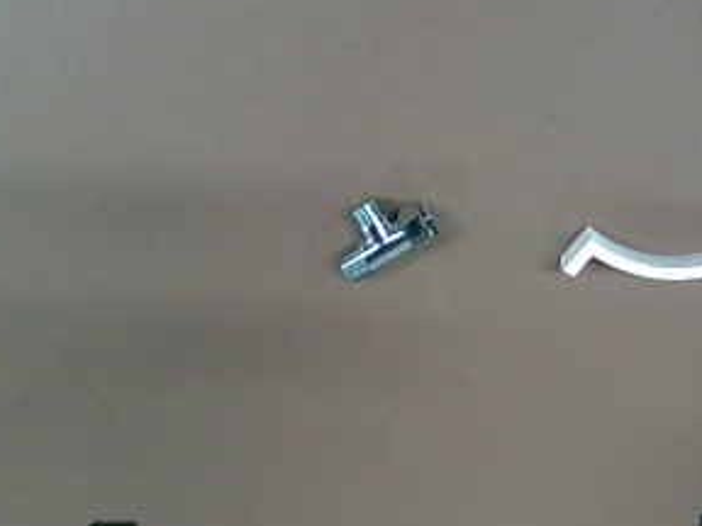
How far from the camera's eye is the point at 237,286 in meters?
0.570

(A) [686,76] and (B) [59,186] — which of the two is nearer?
(A) [686,76]

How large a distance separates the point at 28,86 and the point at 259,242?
0.159m

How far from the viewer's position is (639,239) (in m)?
0.524

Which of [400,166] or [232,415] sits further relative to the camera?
[232,415]

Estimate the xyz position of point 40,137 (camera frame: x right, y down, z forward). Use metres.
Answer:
(-0.177, -0.074, 0.568)

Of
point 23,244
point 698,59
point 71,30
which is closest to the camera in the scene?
point 698,59

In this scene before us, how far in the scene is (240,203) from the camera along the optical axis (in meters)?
0.558

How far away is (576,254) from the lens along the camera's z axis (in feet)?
1.690

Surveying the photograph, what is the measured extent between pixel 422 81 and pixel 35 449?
0.326m

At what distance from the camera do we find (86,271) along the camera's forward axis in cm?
58.3

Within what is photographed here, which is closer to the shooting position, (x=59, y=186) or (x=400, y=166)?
(x=400, y=166)

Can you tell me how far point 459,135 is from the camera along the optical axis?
52.7cm

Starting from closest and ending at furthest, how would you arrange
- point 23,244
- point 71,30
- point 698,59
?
point 698,59 → point 71,30 → point 23,244

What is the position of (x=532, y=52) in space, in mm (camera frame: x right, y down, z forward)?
(100, -117, 509)

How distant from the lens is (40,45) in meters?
0.555

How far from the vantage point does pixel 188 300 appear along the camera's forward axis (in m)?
0.577

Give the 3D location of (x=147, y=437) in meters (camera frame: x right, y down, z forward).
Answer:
(-0.120, 0.104, 0.602)

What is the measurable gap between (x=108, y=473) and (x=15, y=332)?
0.102 m

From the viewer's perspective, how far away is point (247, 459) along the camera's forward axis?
0.595 meters

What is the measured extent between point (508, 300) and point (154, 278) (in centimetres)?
20.7

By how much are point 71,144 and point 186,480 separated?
0.699 ft

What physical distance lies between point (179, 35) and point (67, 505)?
0.297m
